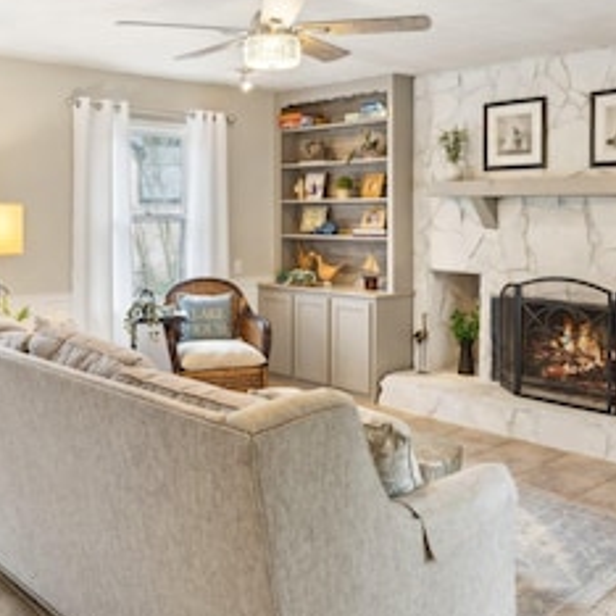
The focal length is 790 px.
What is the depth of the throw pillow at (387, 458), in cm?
210.4
